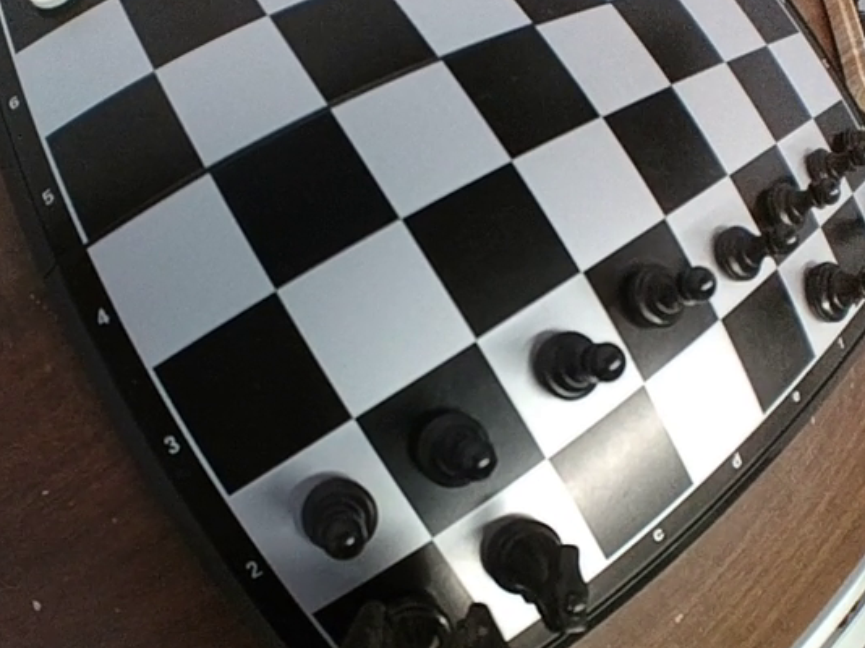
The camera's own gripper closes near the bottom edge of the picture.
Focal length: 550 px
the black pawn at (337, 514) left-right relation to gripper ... left
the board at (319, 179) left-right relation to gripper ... left
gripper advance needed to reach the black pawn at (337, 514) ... 0.6 inches
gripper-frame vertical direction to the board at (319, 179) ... up
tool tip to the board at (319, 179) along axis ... 2.3 inches
